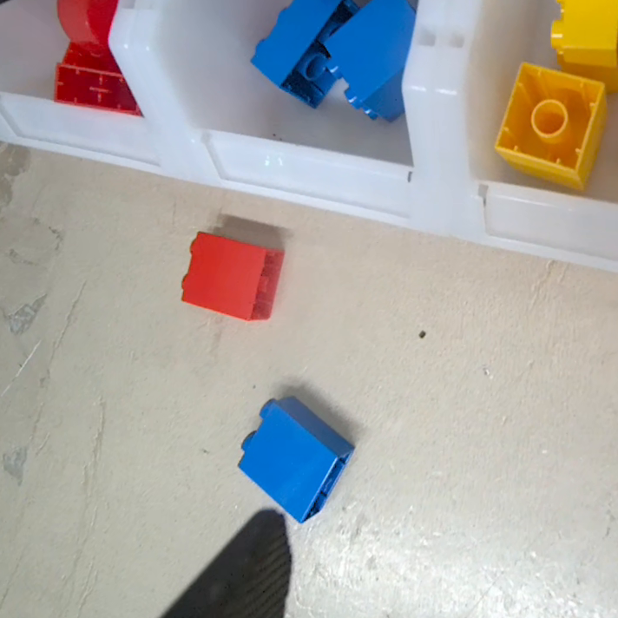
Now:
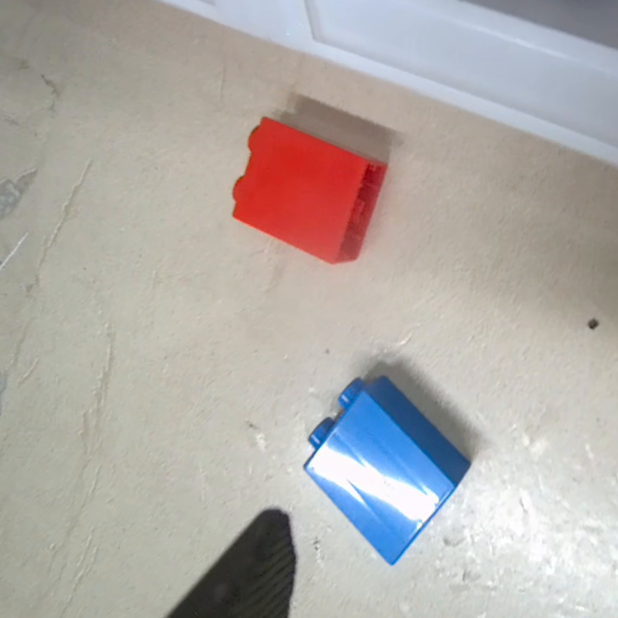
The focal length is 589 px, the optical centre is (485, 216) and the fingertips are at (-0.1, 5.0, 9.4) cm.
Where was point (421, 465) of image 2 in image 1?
[321, 453]
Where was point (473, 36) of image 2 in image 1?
[310, 164]
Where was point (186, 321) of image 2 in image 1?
[155, 383]
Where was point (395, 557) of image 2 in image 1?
[308, 521]
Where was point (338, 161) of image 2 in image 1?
[249, 253]
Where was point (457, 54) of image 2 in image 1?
[307, 176]
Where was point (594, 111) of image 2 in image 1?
[389, 198]
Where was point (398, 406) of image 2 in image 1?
[303, 415]
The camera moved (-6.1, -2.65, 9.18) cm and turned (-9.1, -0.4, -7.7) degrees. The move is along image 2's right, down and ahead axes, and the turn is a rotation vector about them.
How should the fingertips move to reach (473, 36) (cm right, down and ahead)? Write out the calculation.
In image 1: (310, 164)
Lens distortion: small
Corrected for the turn = (310, 164) rotated by (9.1, 0.4, 7.7) degrees = (324, 44)
Shift in x = 324 − 473 = -149 px
Pixels from centre = 324 − 485 = -161 px
Depth = (focal length × move right − pixels from centre × move ahead) ÷ shift = (589 × (-6.1) − (-161) × 9.18) ÷ (-149) = (-3592.9 − (-1477.98)) ÷ (-149) = -2114.92 ÷ (-149) = 14.2 cm
Right of the camera ≈ -0.3 cm
Down from the camera ≈ -4.1 cm
From the fingertips = (right, down, depth) − fingertips = (-0.3, -4.1, 14.2) − (-0.1, 5.0, 9.4) = (-0.2, -9.1, 4.8) cm
Between the fingers? no
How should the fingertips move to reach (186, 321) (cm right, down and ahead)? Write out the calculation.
In image 1: (155, 383)
Lens distortion: small, but non-square pixels can throw off triangulation
Depth ≈ 20.7 cm
Right of the camera ≈ -10.5 cm
Down from the camera ≈ 3.5 cm
From the fingertips = (right, down, depth) − fingertips = (-10.5, 3.5, 20.7) − (-0.1, 5.0, 9.4) = (-10.4, -1.5, 11.3) cm
Between the fingers? no
